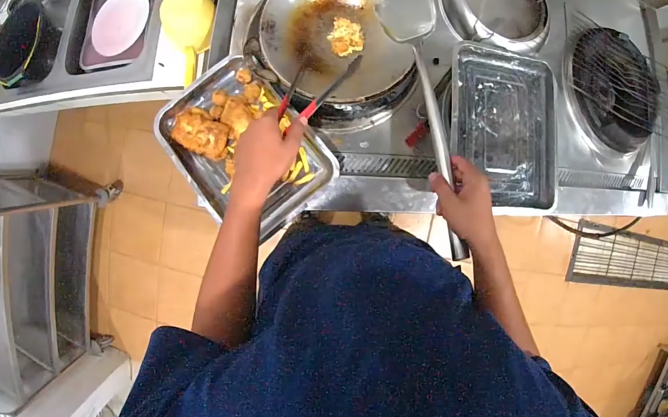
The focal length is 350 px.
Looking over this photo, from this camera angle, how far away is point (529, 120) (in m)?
0.668

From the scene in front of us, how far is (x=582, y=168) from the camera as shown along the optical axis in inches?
31.09

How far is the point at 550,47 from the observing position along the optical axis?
0.731 metres

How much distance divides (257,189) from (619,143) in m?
0.972

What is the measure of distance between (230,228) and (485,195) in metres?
0.347

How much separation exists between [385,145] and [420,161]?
3.29 inches

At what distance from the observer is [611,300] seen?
1.582 m

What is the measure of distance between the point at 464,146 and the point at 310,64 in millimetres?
362

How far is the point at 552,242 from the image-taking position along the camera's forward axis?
1535mm

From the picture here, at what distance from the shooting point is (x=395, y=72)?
70.8 cm

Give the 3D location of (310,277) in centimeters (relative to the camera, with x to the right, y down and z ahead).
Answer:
(-3.3, 9.5, 48.1)

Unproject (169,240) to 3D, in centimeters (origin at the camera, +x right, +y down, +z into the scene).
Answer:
(-74.7, 14.8, 147.4)

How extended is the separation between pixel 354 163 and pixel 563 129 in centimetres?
57.1

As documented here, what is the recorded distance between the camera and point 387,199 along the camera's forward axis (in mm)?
719

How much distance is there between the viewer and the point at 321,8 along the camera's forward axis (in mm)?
678

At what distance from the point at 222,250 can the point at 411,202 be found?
1.395 feet

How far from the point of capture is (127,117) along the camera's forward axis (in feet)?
4.342

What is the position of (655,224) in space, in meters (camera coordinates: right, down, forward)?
(1.930, 0.122, 1.468)
